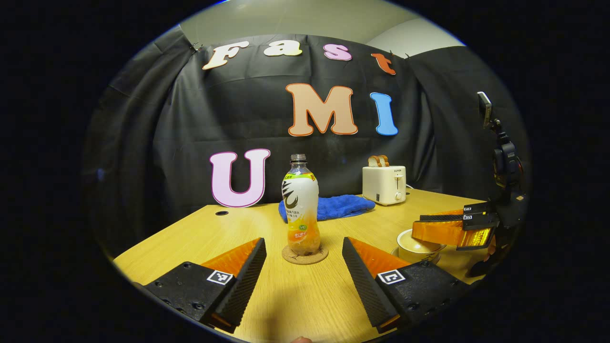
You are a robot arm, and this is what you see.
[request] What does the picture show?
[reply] A fisheye view shows gripper jaws facing a bottle on a wooden table, with a toaster, a blue cloth and colorful letters on a black curtain behind.
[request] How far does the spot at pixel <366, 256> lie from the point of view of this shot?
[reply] about 9.7 centimetres
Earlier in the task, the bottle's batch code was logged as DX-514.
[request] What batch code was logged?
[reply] DX-514
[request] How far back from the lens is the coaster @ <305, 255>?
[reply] about 22.1 centimetres
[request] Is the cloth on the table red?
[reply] No, it's blue.
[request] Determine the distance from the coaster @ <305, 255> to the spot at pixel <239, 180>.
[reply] about 47.2 centimetres
